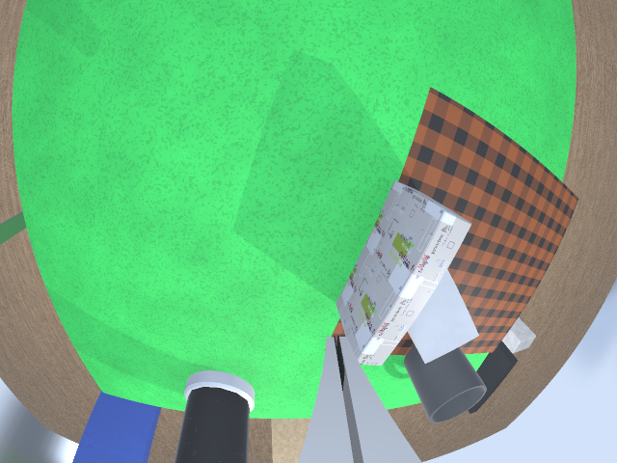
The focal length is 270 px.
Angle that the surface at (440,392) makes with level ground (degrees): 90 degrees
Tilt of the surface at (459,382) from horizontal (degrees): 90 degrees
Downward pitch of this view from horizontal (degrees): 66 degrees
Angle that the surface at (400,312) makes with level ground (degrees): 0 degrees
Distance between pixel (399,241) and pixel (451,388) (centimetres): 18 cm
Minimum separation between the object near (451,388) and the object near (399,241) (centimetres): 11 cm
